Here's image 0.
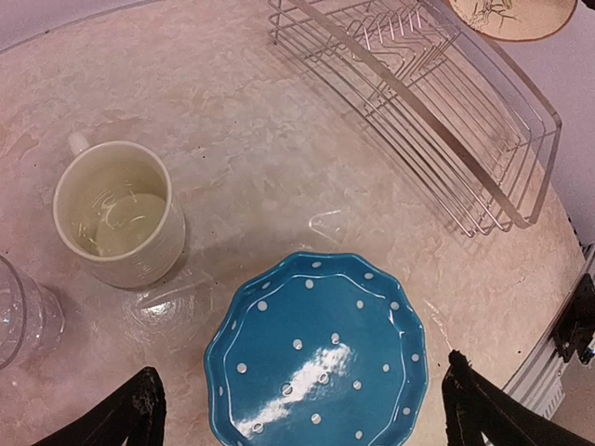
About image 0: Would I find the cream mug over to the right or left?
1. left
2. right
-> 1
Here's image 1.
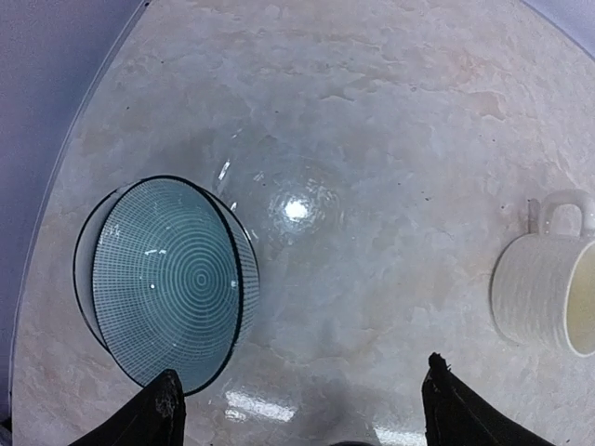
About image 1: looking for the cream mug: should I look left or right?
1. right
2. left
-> 1
